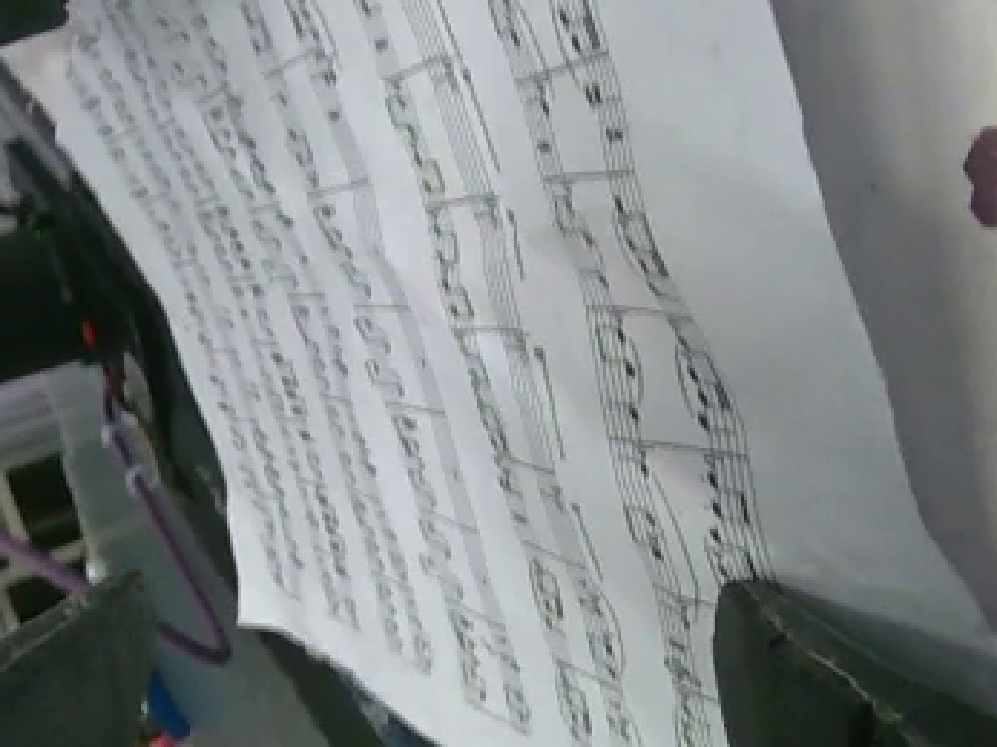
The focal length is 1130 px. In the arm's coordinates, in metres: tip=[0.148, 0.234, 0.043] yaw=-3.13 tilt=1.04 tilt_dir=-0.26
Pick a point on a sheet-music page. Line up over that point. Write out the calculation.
Sheet-music page: pixel (426, 116)
Spot straight below the gripper: (638, 515)
Error right in the image ~ -0.055 m
Error up in the image ~ 0.043 m
Image right, in the arm's axes = (cos(yaw), sin(yaw)) = (cos(-3.13), sin(-3.13)) = (-1.000, -0.012)
Image up, in the arm's axes = (-sin(yaw), cos(yaw)) = (0.012, -1.000)
Move = error right * image right + error up * image up = -0.055 * (-1.000, -0.012) + 0.043 * (0.012, -1.000) = (0.056, -0.042) m
Goal = tip + move = (0.148, 0.234) + (0.056, -0.042) = (0.204, 0.192) m
Distance to move = sqrt(0.056**2 + (-0.042)**2) = 0.070 m
Lined up to begin with (within 0.02 m)? 0.070 >= 0.02, so no
